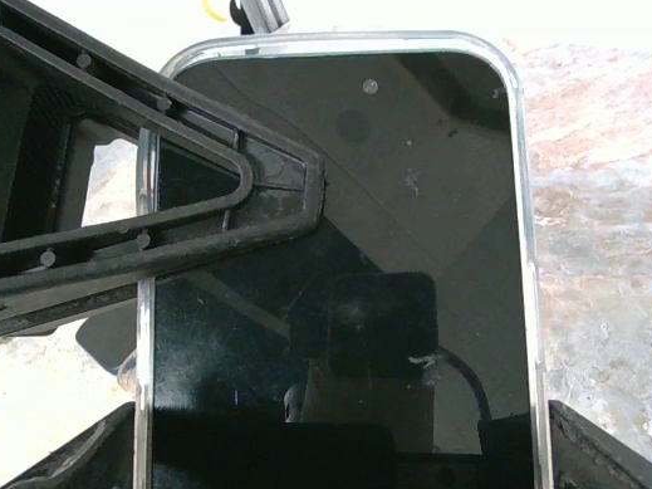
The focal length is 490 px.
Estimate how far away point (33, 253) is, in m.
0.08
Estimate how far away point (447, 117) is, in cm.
9.9
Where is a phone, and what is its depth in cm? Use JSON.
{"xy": [341, 377], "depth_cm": 9.3}
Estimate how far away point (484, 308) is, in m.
0.09
